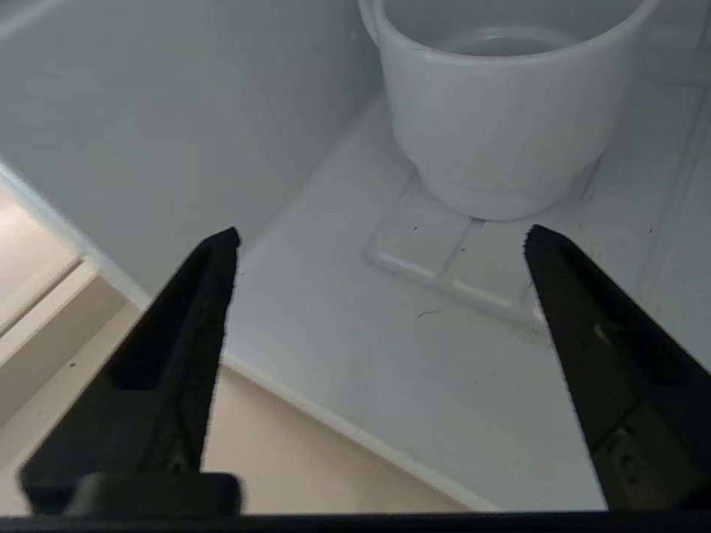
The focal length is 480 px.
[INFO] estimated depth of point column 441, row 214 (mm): 202
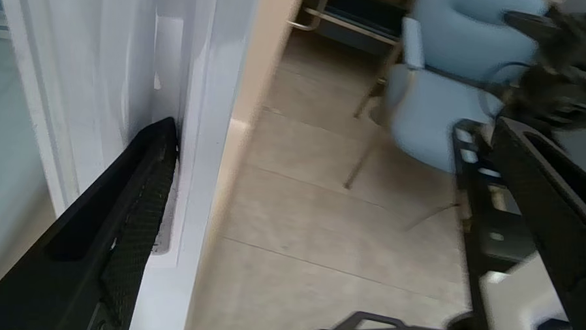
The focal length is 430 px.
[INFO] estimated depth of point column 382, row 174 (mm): 1866
